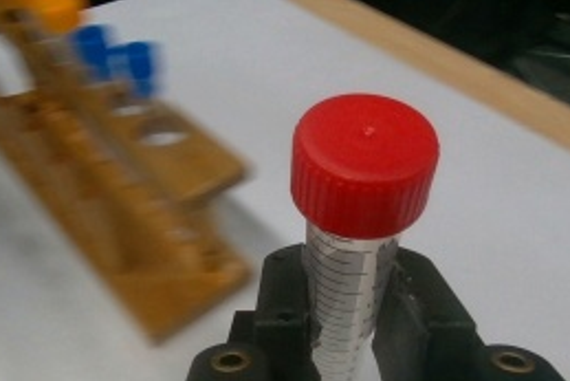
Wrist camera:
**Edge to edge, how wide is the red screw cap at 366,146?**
Around 0.7in, I'd say.

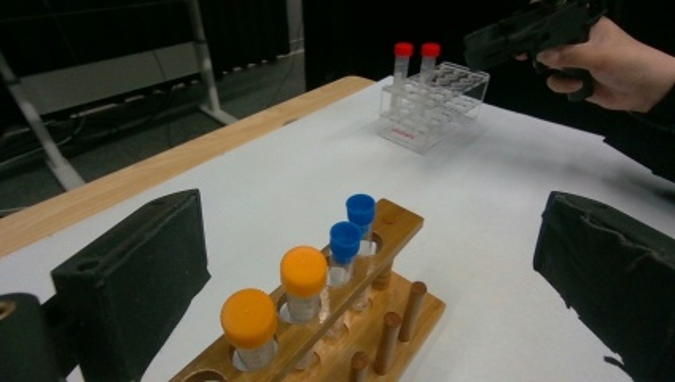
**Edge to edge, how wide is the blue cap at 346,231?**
Around 0.6in, I'd say.

